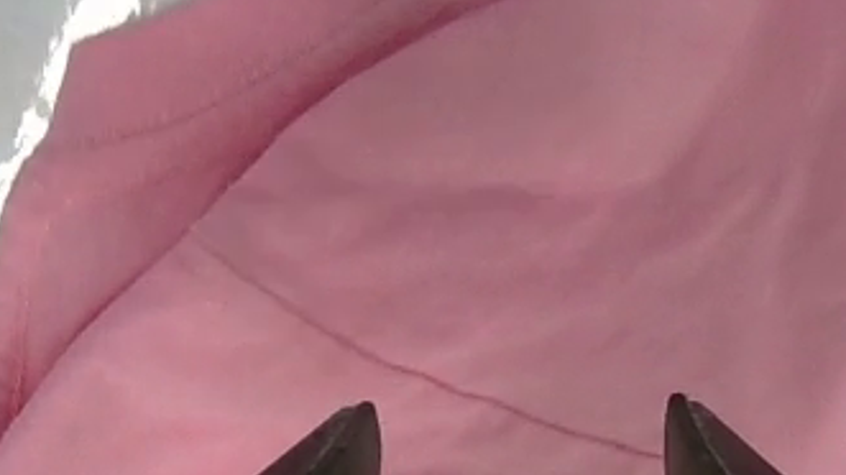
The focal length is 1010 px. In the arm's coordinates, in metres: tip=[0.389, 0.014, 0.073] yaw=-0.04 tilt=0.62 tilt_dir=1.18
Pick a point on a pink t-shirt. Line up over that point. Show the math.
Pink t-shirt: at (824, 60)
Going straight down, the gripper lands at: (450, 313)
Offset right in the image ~ 0.078 m
Offset up in the image ~ 0.049 m
Image right, in the arm's axes = (cos(yaw), sin(yaw)) = (cos(-0.04), sin(-0.04)) = (0.999, -0.040)
Image up, in the arm's axes = (-sin(yaw), cos(yaw)) = (0.040, 0.999)
Move = offset right * image right + offset up * image up = 0.078 * (0.999, -0.040) + 0.049 * (0.040, 0.999) = (0.080, 0.046) m
New position = tip + move = (0.389, 0.014) + (0.080, 0.046) = (0.469, 0.060) m
Length of the move = sqrt(0.080**2 + 0.046**2) = 0.092 m
Lined up already (within 0.02 m)? 0.092 >= 0.02, so no
